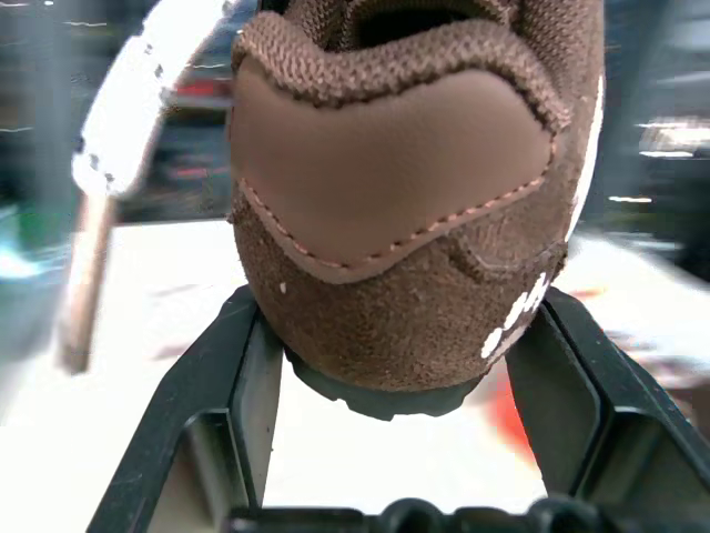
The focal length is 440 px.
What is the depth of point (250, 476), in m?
0.067
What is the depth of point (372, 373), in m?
0.068
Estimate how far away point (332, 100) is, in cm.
5.6
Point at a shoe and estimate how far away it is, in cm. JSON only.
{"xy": [413, 138], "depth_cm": 5.5}
